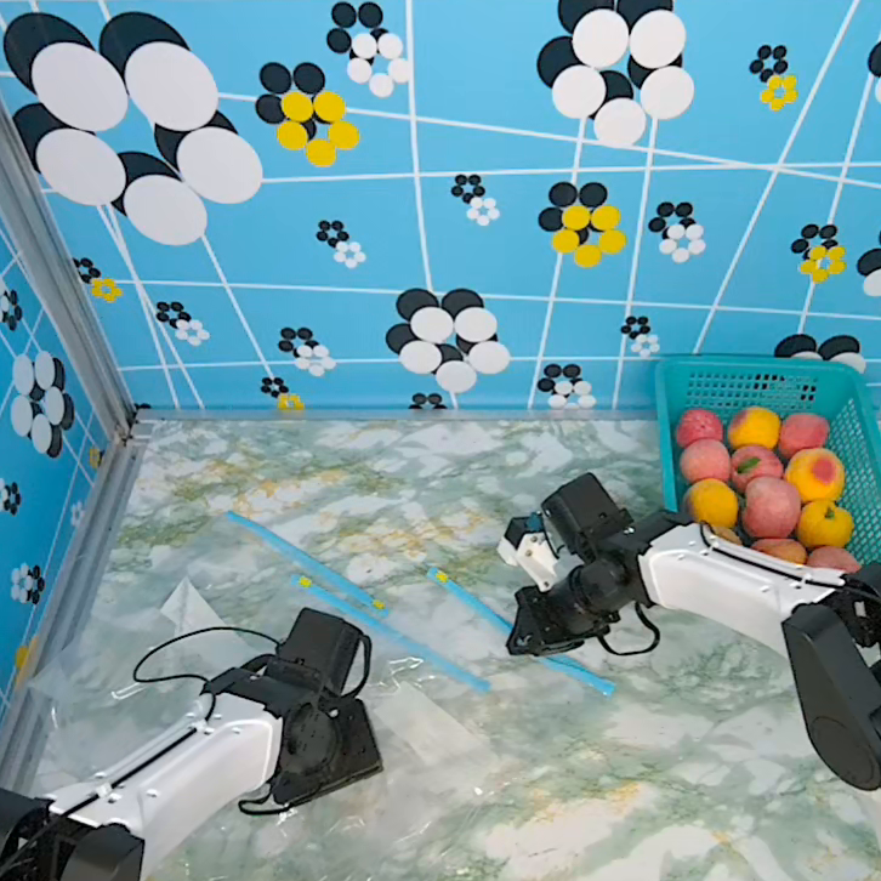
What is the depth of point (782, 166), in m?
0.994
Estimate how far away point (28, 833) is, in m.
0.472
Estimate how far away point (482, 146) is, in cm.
97.7
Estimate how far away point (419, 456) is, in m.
1.186
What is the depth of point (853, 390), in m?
1.121
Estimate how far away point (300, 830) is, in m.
0.857
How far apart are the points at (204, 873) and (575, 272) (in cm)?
78.4
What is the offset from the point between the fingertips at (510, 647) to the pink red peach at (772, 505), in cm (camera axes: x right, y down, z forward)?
30.9, -15.6, 6.2
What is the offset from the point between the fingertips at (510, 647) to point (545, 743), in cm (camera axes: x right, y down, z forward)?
3.5, 9.0, -5.7
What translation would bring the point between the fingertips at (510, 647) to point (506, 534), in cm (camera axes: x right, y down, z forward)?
-0.4, -12.6, -2.4
